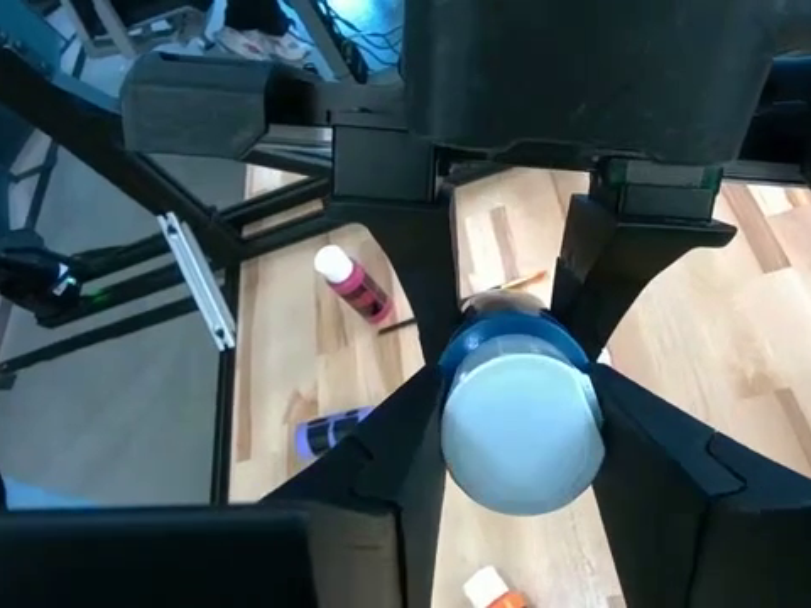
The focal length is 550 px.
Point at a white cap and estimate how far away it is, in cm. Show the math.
Position in the image: (522, 446)
Opposite edges: (522, 353), (522, 514)
Apparent size = 514 − 353 = 161 px
Actual size ≈ 2.7 cm
Depth = focal length × actual size ÷ apparent size = 550 × 2.7 ÷ 161 = 9.2 cm
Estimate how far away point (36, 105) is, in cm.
43.4
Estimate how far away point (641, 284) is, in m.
0.140
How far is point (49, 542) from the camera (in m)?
0.035
